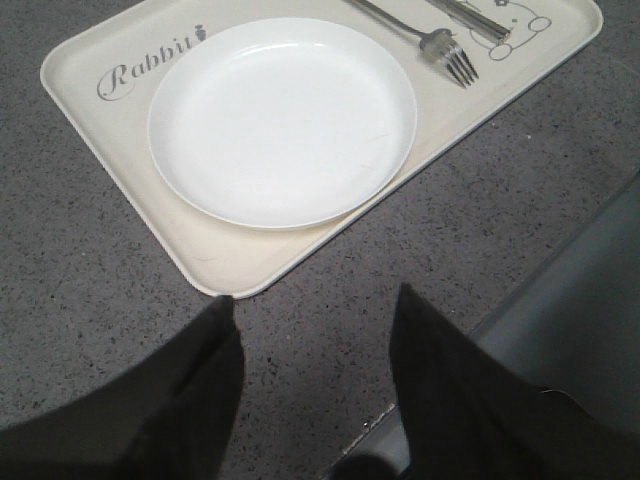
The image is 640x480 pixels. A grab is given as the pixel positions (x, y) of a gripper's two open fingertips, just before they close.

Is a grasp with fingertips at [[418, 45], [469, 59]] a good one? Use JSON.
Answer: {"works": false, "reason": "slips"}

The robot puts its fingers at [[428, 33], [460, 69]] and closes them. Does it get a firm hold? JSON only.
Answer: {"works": false, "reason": "slips"}

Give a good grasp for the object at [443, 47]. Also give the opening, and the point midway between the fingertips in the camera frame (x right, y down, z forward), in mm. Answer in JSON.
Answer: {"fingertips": [[419, 59], [467, 45]], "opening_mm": 41, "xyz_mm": [95, -128, 381]}

